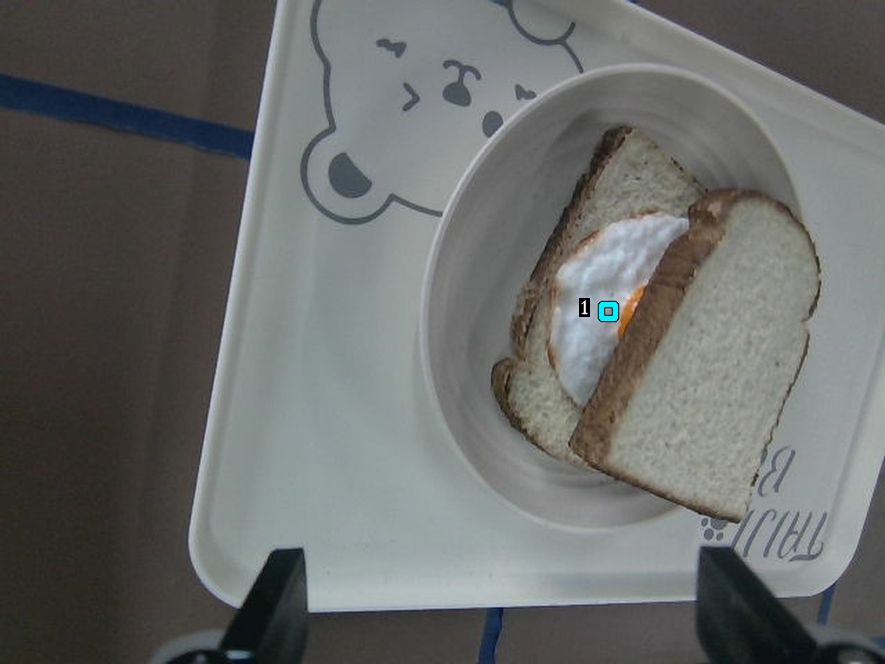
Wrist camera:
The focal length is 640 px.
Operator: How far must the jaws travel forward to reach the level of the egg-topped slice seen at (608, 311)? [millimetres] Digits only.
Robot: 99
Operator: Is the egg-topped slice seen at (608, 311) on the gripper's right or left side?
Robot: right
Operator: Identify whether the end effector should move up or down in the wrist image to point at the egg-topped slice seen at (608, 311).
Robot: up
